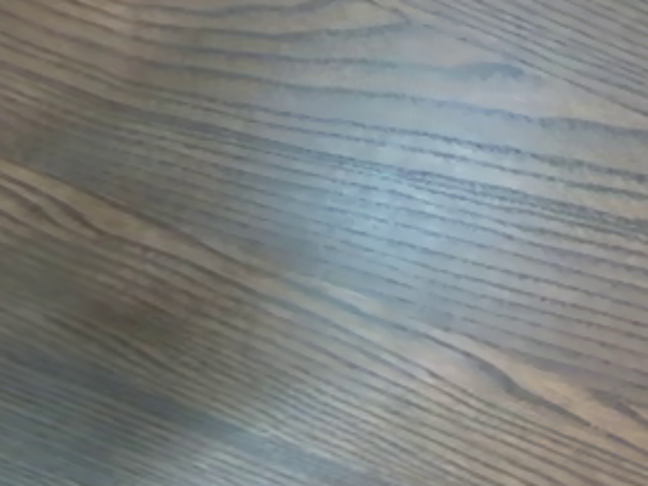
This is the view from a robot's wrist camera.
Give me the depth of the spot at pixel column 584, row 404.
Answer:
0.336 m
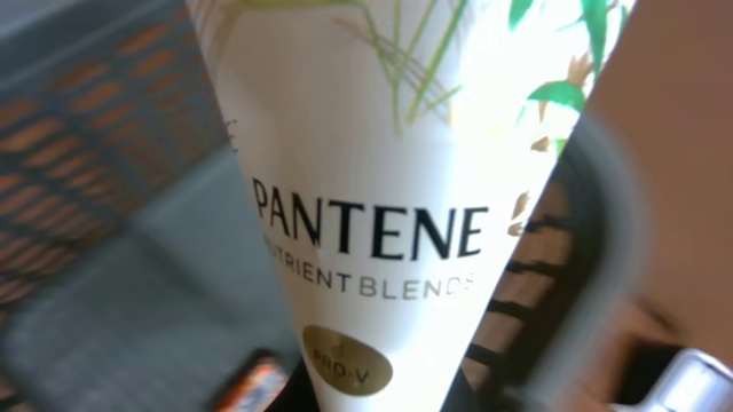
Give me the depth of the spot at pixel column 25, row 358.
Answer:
0.304 m
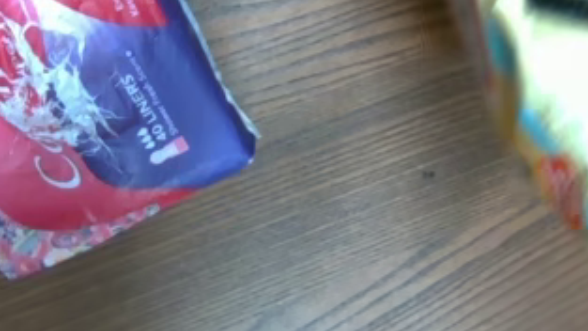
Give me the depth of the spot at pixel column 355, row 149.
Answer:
0.336 m
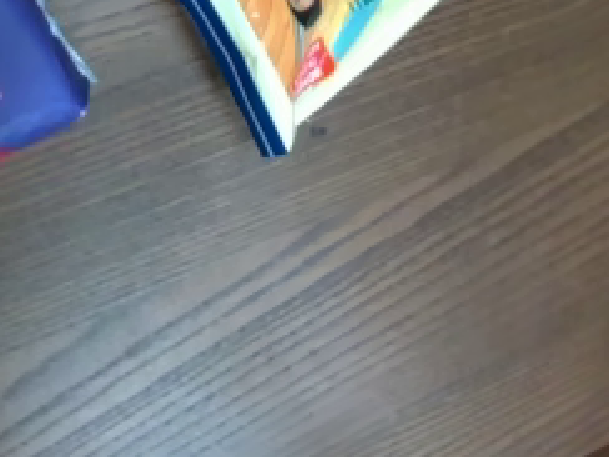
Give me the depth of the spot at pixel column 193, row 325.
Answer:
0.363 m
